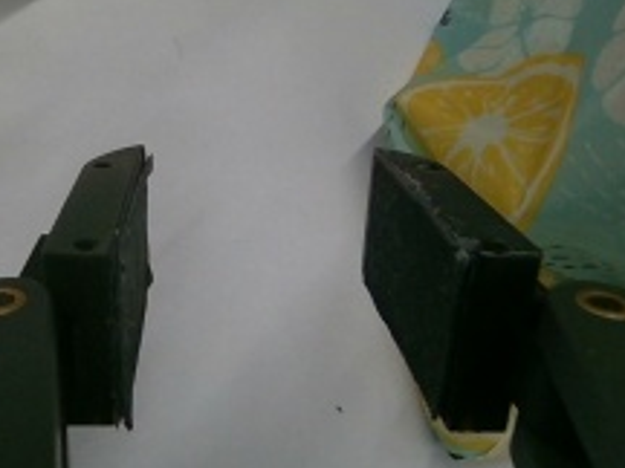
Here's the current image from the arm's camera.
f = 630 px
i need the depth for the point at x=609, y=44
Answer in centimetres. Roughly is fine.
13cm from the camera.

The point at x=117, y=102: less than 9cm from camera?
no

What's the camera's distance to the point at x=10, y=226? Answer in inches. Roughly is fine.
5in, roughly.

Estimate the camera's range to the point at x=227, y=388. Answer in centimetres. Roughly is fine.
Looks like 14cm.

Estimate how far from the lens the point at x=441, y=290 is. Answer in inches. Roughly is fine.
It's roughly 3in from the lens.

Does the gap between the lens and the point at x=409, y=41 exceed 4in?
yes

